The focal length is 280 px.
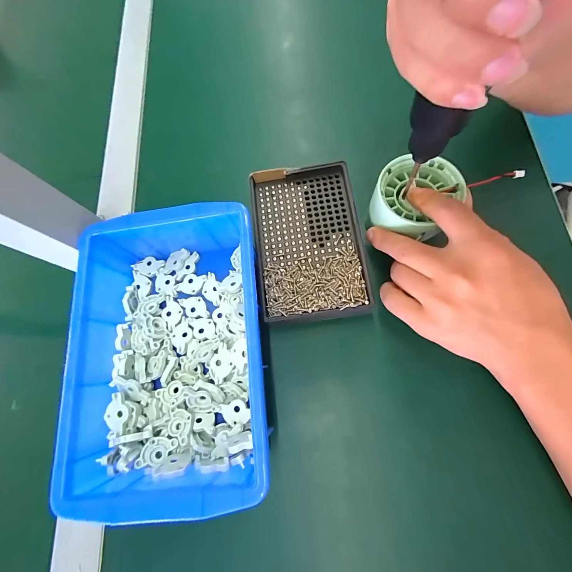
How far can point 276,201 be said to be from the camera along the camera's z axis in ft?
0.866

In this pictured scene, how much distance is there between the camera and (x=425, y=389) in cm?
22.6

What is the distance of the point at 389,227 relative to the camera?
0.221 metres

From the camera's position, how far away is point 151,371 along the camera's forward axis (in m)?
0.231

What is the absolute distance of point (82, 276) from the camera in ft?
0.703

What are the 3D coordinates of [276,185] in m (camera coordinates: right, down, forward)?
(-0.009, -0.096, 0.268)

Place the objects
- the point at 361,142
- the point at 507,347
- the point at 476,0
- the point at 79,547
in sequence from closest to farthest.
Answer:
the point at 476,0, the point at 507,347, the point at 79,547, the point at 361,142

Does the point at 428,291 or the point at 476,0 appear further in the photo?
the point at 428,291

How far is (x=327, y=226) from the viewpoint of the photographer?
252 mm

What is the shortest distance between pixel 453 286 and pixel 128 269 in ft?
0.870

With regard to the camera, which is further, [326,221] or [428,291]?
[326,221]

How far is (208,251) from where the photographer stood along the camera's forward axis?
0.267 meters

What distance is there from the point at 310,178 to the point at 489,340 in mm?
194

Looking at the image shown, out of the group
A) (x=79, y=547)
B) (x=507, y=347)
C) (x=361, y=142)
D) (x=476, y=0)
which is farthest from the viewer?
(x=361, y=142)

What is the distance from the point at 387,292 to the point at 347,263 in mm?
41

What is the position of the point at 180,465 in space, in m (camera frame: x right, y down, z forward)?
(-0.072, 0.123, 0.192)

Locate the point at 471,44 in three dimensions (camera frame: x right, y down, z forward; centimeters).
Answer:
(6.8, -8.8, 10.2)

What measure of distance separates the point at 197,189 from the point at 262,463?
49.4 centimetres

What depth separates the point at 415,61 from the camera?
0.119 meters

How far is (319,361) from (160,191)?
1.456ft

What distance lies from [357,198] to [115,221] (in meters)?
0.455

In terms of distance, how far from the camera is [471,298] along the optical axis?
0.169 meters

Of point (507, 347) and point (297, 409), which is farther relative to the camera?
point (297, 409)
